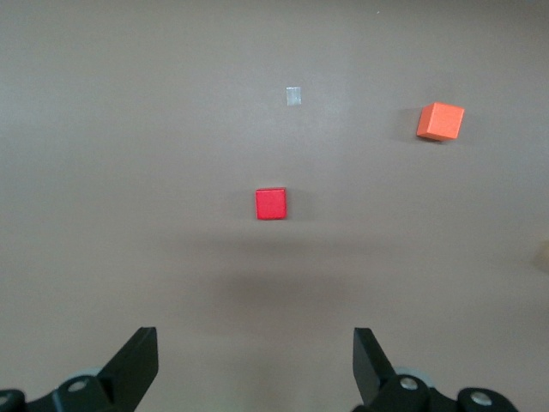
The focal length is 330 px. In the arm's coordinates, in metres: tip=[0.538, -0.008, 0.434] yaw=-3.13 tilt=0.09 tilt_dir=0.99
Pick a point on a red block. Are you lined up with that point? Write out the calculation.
Red block: at (269, 199)
Spot straight below the gripper: (282, 209)
Error right in the image: about -0.021 m
Error up in the image: about 0.017 m
Image right, in the arm's axes = (cos(yaw), sin(yaw)) = (cos(-3.13), sin(-3.13)) = (-1.000, -0.012)
Image up, in the arm's axes = (-sin(yaw), cos(yaw)) = (0.012, -1.000)
Move = error right * image right + error up * image up = -0.021 * (-1.000, -0.012) + 0.017 * (0.012, -1.000) = (0.021, -0.017) m
Goal = tip + move = (0.538, -0.008) + (0.021, -0.017) = (0.559, -0.025) m
Distance to move = sqrt(0.021^2 + (-0.017)^2) = 0.027 m
Lined up (within 0.02 m)? 0.027 >= 0.02, so no
